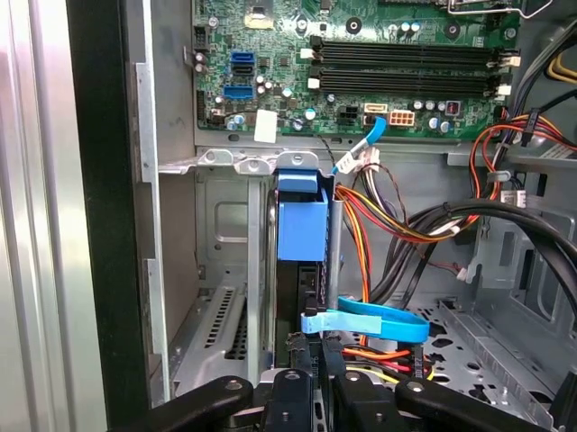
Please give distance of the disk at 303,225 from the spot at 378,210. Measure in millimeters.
approx. 104 millimetres
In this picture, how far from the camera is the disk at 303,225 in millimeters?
approx. 158 millimetres
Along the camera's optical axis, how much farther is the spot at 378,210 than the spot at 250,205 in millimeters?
approx. 85 millimetres
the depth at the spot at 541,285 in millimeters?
approx. 302 millimetres
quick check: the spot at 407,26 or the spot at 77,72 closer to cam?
the spot at 77,72
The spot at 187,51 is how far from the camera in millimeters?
approx. 262 millimetres
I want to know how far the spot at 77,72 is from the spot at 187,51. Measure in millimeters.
approx. 151 millimetres
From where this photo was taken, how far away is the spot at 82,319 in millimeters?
approx. 341 millimetres
